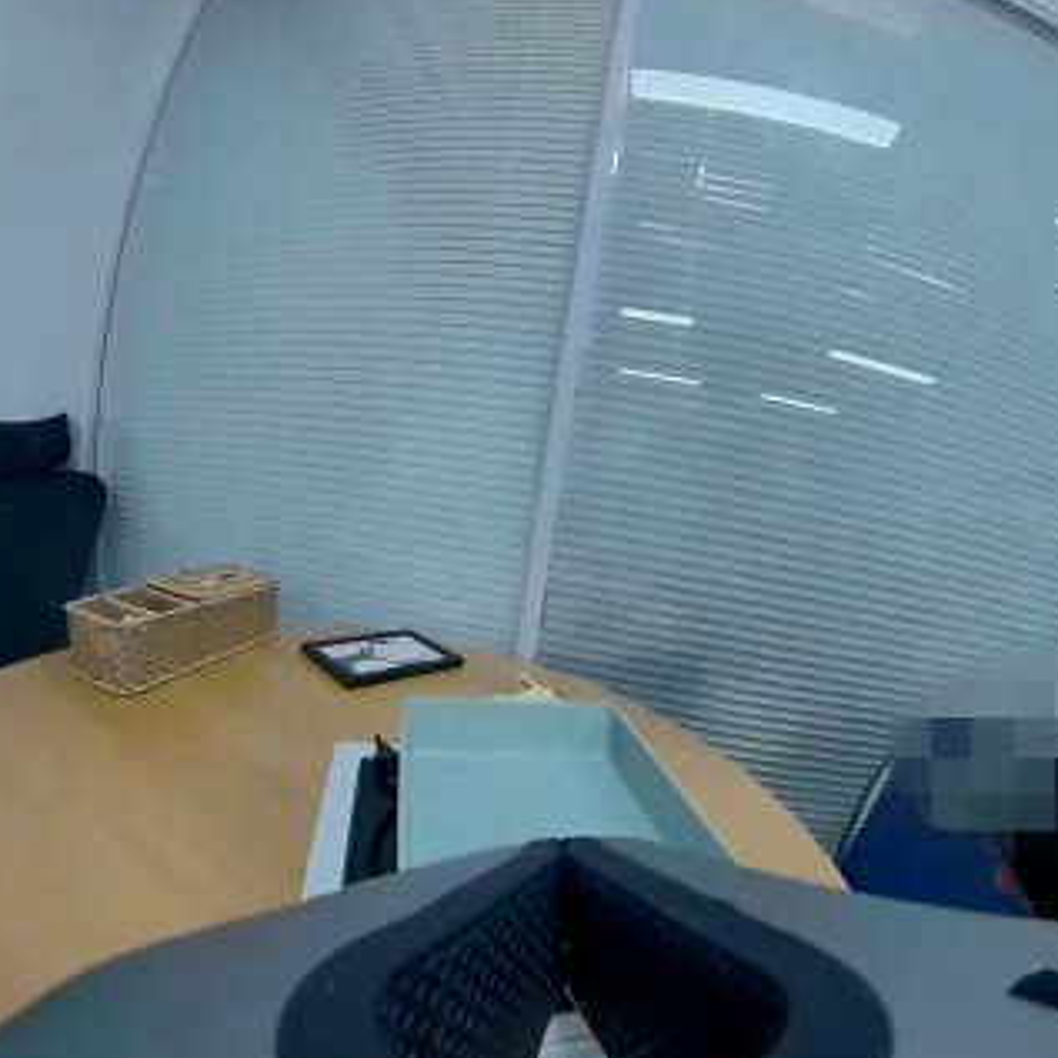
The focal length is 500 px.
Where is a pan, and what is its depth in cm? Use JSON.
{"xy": [515, 769], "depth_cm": 33.7}
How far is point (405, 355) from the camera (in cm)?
78.7
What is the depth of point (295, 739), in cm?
48.8
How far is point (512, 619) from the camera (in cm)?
85.2
